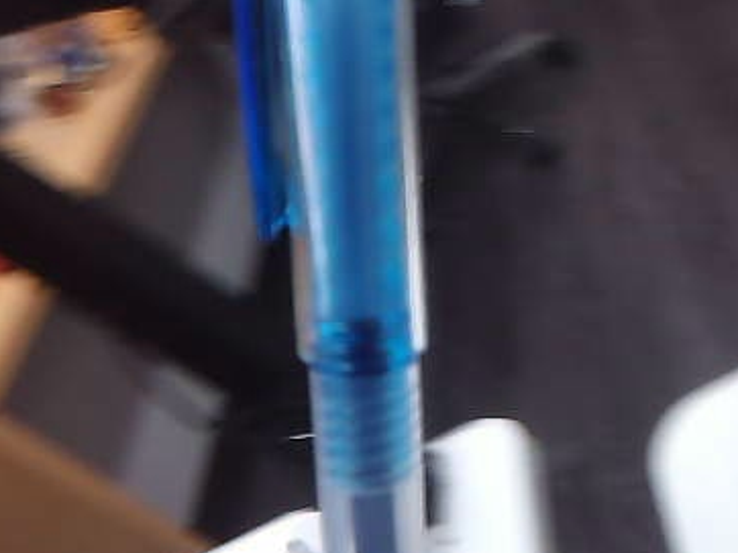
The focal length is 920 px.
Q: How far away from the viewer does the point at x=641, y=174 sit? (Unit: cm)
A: 172.9 centimetres from the camera.
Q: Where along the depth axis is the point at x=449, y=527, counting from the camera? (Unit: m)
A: 0.566 metres.
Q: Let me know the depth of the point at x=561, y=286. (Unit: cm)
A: The depth is 167.9 centimetres.
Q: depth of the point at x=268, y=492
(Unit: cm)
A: About 171.2 centimetres from the camera.
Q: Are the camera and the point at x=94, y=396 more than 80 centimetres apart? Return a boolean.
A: True
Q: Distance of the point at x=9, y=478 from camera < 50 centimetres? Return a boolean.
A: False
